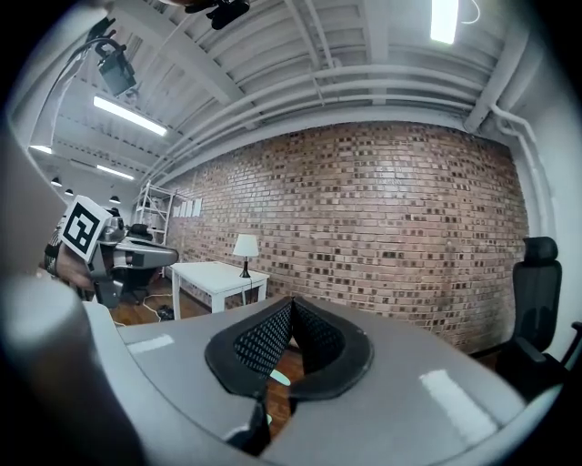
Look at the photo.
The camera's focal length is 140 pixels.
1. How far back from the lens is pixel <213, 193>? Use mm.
roughly 1763 millimetres
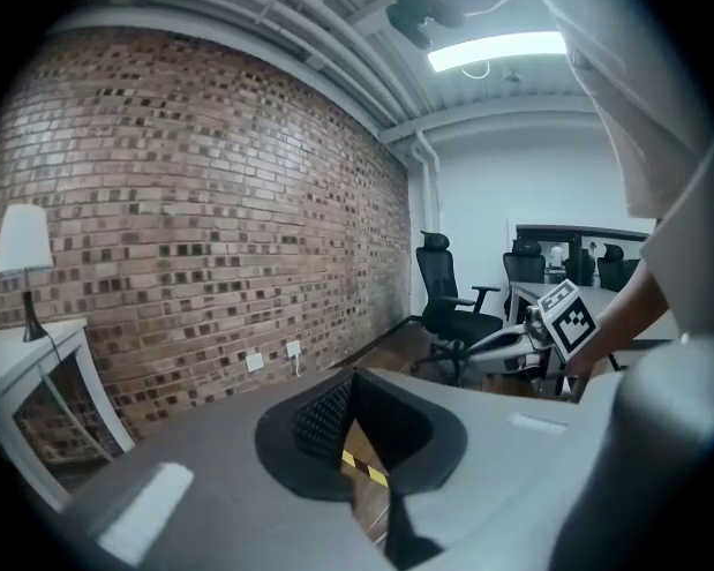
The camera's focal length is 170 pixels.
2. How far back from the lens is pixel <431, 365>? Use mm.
roughly 1377 millimetres
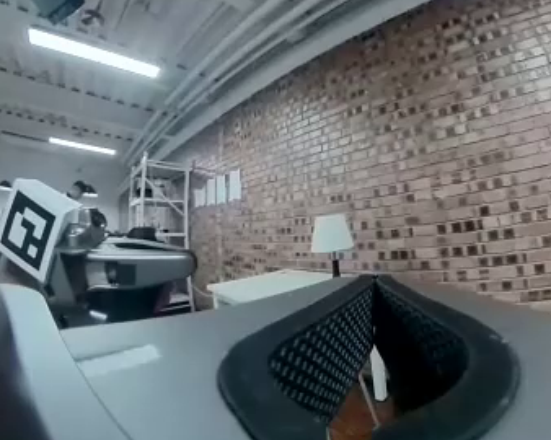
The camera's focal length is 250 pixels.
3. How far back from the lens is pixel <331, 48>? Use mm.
roughly 1513 millimetres
